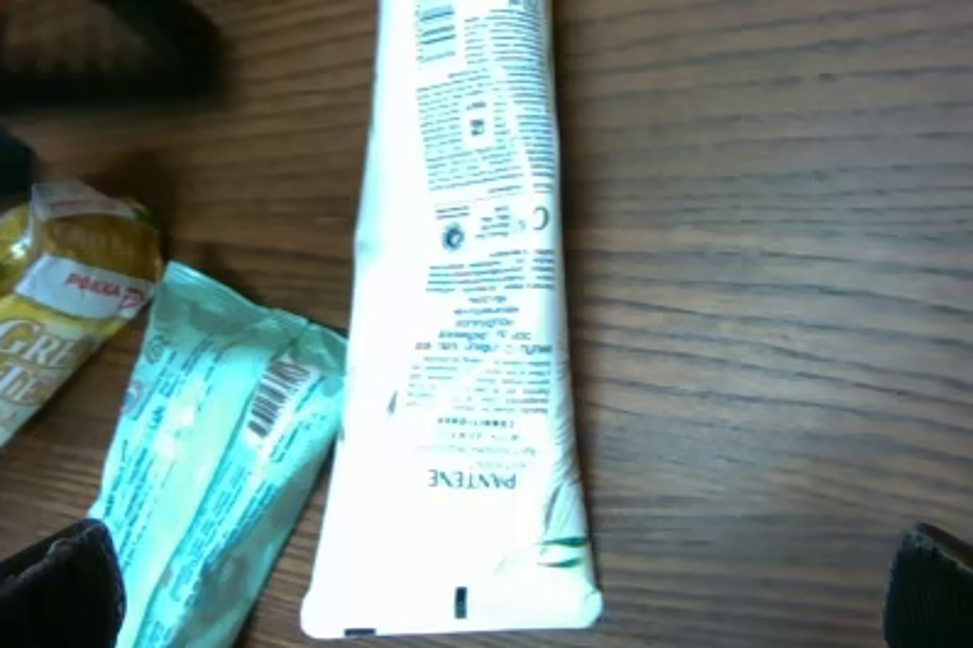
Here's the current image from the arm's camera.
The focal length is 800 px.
The teal packet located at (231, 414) is on the left or the right of the end effector? left
Would moving the gripper 0.051 m in its pointing direction leave it still before the teal packet? yes
